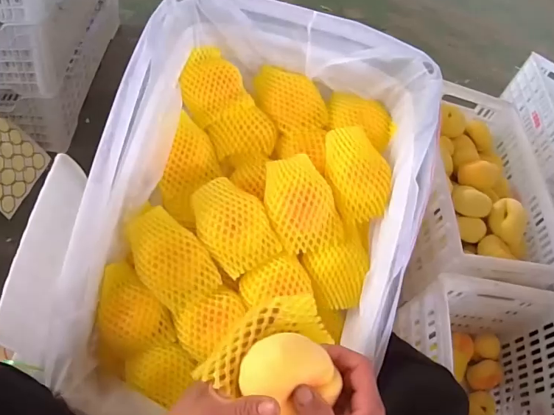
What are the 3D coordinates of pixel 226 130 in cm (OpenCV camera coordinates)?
(-6.6, -10.4, 59.3)

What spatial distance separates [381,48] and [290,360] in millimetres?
408

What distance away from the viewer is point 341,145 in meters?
0.561

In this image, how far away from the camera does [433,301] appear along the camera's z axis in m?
0.681

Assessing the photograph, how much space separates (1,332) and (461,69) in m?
1.701

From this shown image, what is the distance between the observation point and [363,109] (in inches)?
24.00

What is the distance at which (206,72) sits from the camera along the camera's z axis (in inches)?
23.60

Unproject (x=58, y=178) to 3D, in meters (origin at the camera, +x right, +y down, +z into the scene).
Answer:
(-0.266, -0.041, 0.508)

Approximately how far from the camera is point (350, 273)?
0.539m

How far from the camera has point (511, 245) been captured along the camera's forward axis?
86.8 cm

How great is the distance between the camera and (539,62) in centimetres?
121.3

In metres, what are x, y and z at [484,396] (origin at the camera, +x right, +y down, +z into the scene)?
(0.439, 0.377, 0.808)

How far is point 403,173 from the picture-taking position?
1.769 ft

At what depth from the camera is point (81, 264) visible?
17.73 inches

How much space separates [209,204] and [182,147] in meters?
0.089

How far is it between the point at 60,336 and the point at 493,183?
0.879m

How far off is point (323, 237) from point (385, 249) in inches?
2.99
